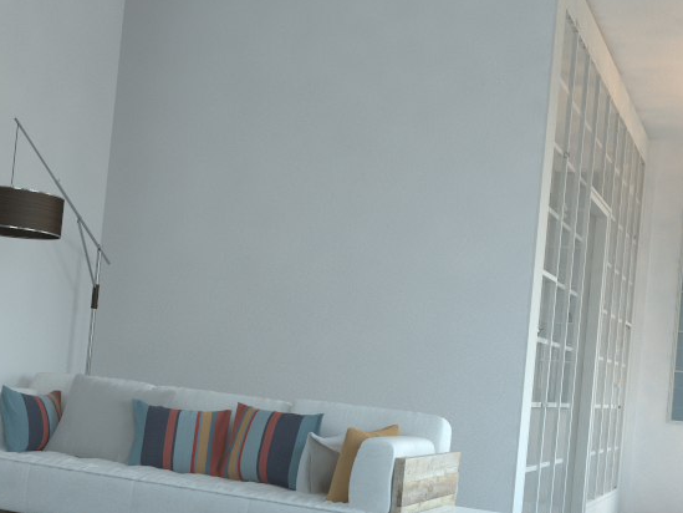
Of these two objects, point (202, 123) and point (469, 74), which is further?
point (202, 123)

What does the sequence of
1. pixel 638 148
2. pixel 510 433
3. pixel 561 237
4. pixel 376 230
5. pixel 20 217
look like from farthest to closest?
pixel 638 148
pixel 561 237
pixel 376 230
pixel 510 433
pixel 20 217

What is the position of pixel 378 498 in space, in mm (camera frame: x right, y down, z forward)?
(137, 888, 4038)

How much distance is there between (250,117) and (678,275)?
4.99 metres

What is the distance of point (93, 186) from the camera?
604 centimetres

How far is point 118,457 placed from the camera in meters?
4.88

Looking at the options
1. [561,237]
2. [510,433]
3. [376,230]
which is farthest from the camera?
[561,237]

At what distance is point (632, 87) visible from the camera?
27.3 feet

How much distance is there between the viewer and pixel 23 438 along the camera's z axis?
489cm

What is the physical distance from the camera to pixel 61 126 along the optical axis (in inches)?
226

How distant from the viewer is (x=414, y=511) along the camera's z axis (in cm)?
419

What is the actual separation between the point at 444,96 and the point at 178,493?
105 inches

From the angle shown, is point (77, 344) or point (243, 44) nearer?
point (77, 344)

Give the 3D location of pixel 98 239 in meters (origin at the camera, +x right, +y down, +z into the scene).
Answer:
(-1.36, -0.10, 6.11)

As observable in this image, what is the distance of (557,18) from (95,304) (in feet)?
9.17

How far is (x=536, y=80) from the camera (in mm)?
5740

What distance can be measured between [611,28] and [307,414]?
349 centimetres

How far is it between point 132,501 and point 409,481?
112 centimetres

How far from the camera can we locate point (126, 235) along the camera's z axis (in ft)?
21.2

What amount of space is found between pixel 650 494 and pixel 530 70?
518 cm

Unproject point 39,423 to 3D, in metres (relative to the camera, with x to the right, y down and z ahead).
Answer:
(-1.40, 0.78, 4.99)

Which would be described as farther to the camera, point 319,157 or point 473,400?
point 319,157

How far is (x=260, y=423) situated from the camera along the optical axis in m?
4.74
